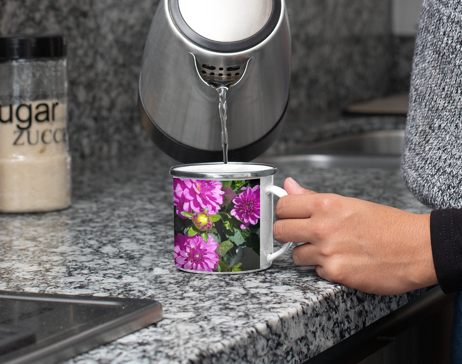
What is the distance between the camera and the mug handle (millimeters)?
Maybe 758 mm.
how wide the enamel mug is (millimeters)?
I'd say 87 mm.
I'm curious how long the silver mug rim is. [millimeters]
84 mm end to end.
